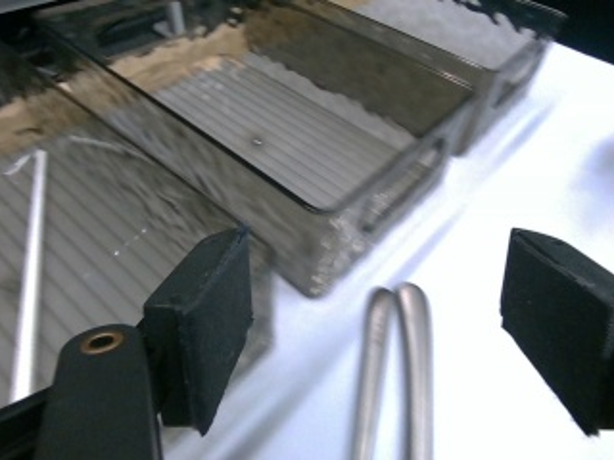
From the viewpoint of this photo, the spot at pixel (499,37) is 39.2 cm away.
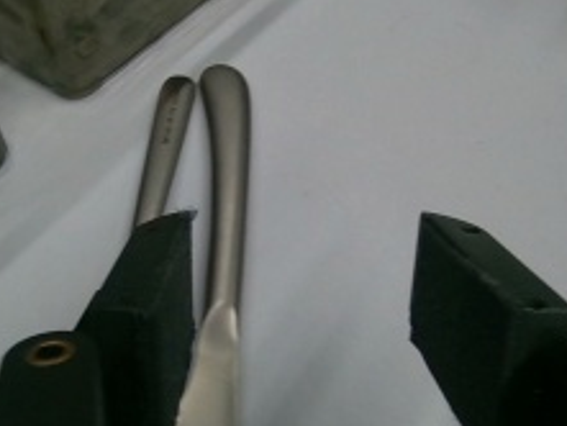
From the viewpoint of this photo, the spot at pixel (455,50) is 24.6 cm away.
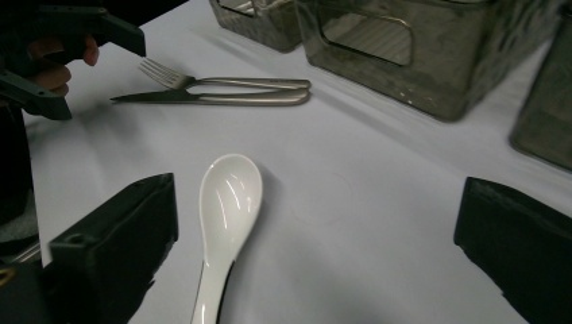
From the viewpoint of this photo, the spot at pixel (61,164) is 28.1 cm away.
